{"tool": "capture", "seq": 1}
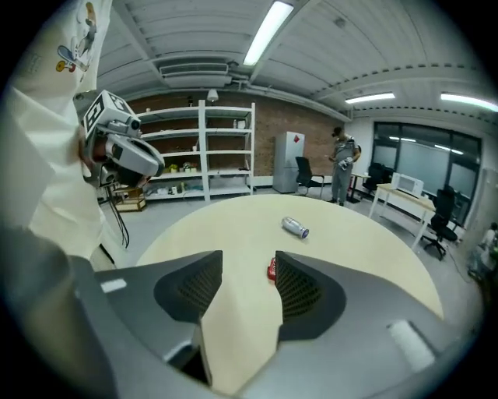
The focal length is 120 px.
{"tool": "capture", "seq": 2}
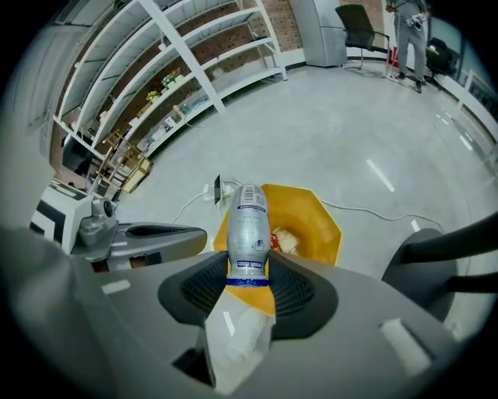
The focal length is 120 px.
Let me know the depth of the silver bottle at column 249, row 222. 12cm
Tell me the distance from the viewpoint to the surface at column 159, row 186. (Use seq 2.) 109cm
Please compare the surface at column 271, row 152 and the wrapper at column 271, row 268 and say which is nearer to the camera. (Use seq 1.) The wrapper at column 271, row 268
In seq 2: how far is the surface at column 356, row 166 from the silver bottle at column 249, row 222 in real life 64cm
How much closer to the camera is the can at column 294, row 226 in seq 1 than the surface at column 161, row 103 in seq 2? 98cm
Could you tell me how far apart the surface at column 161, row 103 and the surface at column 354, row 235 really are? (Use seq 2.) 272cm
